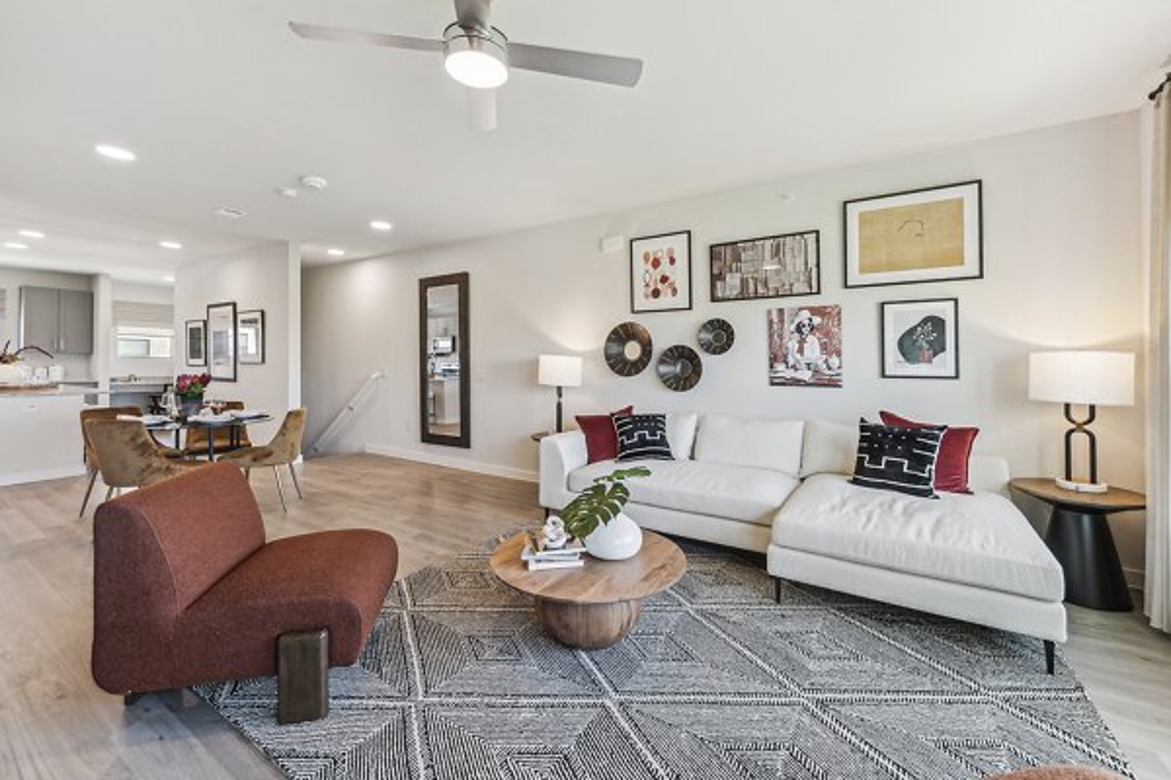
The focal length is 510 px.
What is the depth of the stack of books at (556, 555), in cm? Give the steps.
Edges: (521, 552), (584, 561)
Real size: about 26.9 cm
Size in pixels = sqrt((584 - 521)^2 + (561 - 552)^2) = 64 px
Depth = focal length * real size / size in pixels = 510 * 26.9 / 64 = 214.4 cm
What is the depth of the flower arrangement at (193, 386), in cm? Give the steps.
Edges: (175, 382), (210, 382)
Real size: about 27.6 cm
Size in pixels = 210 - 175 = 35 px
Depth = focal length * real size / size in pixels = 510 * 27.6 / 35 = 402.2 cm
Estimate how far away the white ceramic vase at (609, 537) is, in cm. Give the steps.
Edges: (583, 540), (643, 540)
Real size: about 25.5 cm
Size in pixels = 643 - 583 = 60 px
Depth = focal length * real size / size in pixels = 510 * 25.5 / 60 = 216.8 cm
